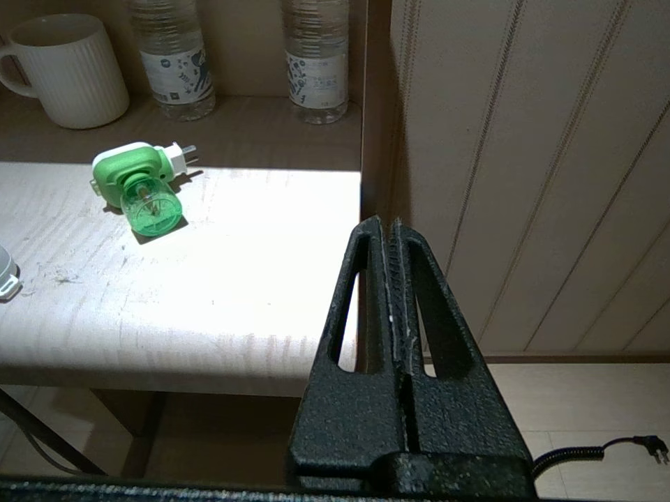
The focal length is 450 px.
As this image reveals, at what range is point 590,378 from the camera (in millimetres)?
1171

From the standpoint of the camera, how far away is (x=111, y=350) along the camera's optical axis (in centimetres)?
34.9

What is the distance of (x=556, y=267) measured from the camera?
2.959 feet

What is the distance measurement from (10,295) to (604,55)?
702mm

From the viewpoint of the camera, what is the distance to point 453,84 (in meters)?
0.601

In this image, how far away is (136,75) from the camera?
1.882 feet

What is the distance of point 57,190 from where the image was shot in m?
0.450

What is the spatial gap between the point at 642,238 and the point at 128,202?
872 mm

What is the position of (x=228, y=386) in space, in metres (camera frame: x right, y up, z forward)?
(-0.084, -0.108, 0.357)

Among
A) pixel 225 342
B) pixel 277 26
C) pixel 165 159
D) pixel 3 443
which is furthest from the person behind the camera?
pixel 3 443

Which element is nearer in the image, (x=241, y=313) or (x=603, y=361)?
(x=241, y=313)

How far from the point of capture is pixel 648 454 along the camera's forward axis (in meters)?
1.067

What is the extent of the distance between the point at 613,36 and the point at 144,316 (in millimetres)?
620

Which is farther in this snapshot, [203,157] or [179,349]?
[203,157]

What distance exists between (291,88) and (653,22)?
44.7cm

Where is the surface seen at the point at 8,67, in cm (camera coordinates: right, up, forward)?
(-38.1, 21.5, 52.8)

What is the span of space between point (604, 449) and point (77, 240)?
1.223m

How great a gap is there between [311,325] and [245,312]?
54 mm

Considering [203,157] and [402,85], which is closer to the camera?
[203,157]

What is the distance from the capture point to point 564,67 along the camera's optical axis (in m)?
0.578

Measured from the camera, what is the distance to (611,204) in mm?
762

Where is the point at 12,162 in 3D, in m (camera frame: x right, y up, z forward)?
(-0.347, 0.095, 0.488)

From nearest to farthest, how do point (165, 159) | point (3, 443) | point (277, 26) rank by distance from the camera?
point (165, 159)
point (277, 26)
point (3, 443)
